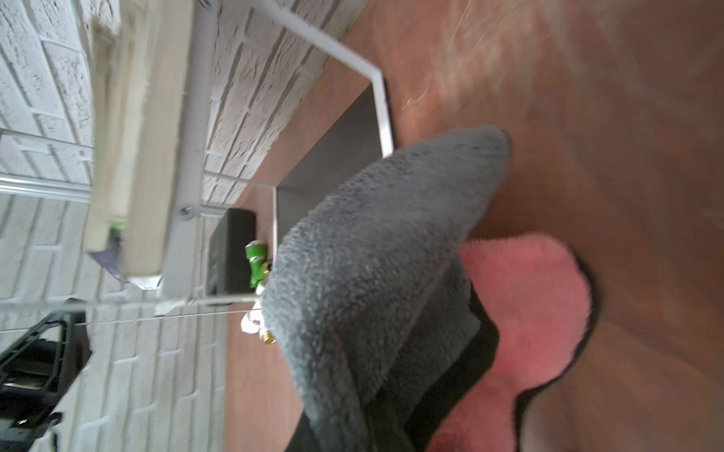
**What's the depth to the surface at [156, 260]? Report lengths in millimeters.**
119

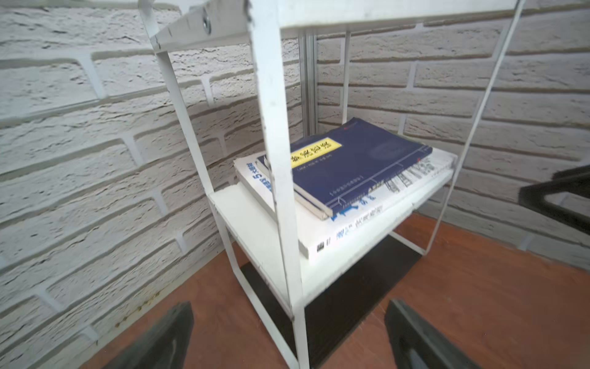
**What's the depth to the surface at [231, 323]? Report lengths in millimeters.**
320

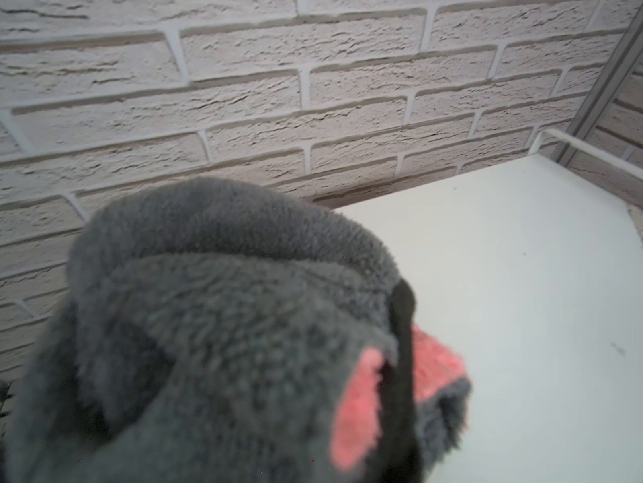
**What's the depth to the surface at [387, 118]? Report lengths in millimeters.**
423

